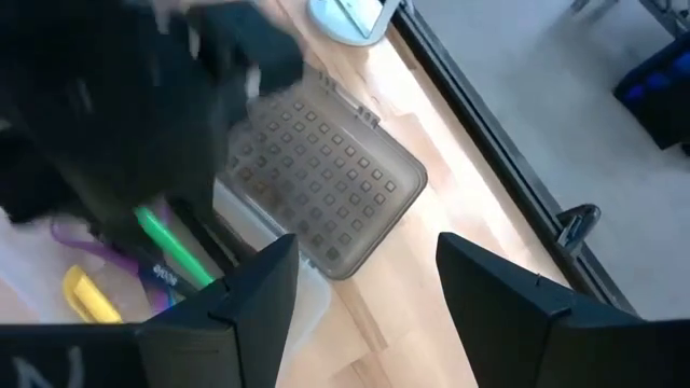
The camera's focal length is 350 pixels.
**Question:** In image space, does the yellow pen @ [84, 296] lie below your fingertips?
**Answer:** yes

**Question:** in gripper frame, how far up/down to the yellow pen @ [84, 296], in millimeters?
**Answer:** 88 down

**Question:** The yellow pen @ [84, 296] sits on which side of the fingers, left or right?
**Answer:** left

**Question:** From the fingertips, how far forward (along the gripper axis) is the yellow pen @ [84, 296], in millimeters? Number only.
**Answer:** 94

